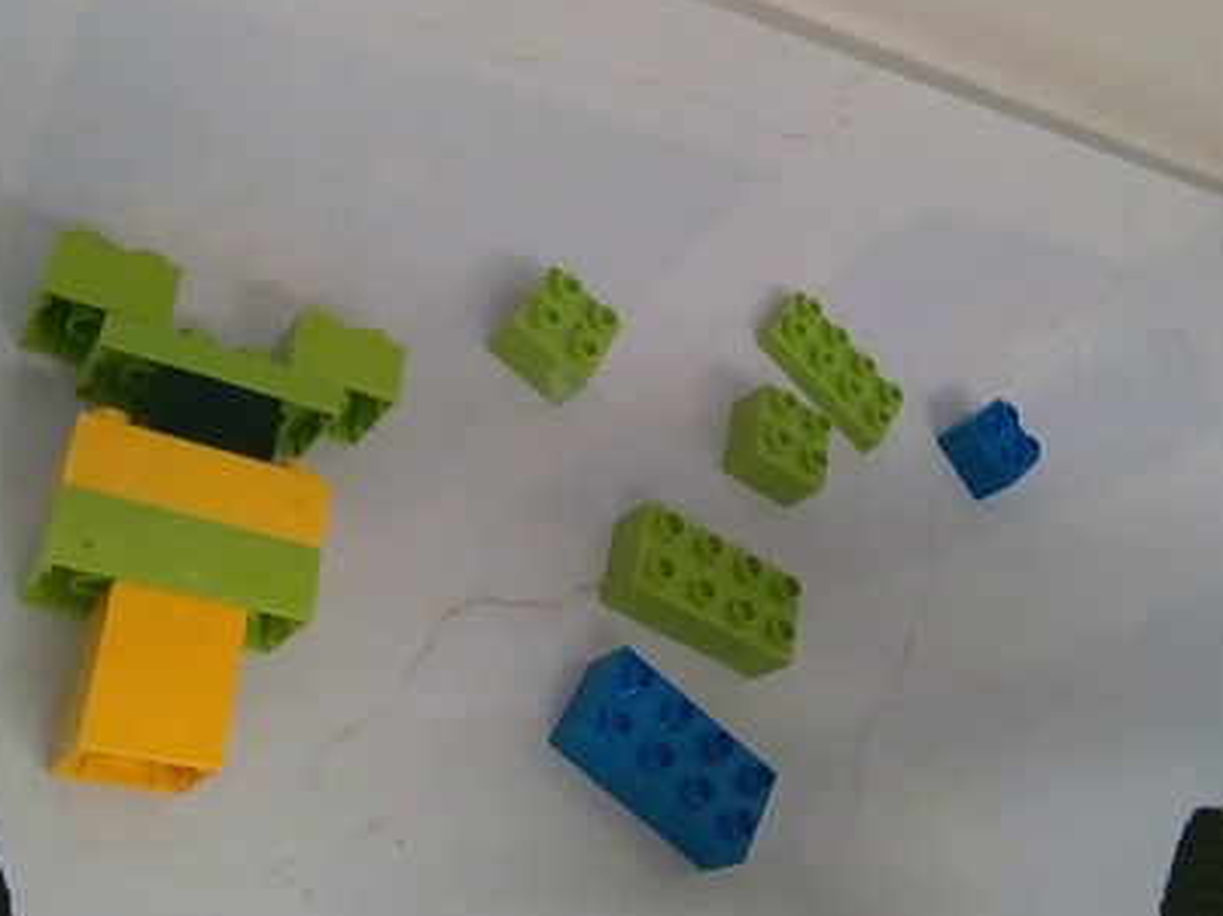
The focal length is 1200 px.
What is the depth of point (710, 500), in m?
0.42
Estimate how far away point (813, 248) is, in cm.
51.3
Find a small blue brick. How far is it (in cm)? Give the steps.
Pixel: (628, 731)
Edges: (579, 687), (752, 831)
Apparent size = sqrt((752 - 579)^2 + (831 - 687)^2) = 225 px
Physical size ≈ 6.6 cm
Depth = focal length * physical size / apparent size = 1200 * 6.6 / 225 = 35.2 cm
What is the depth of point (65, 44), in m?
0.35
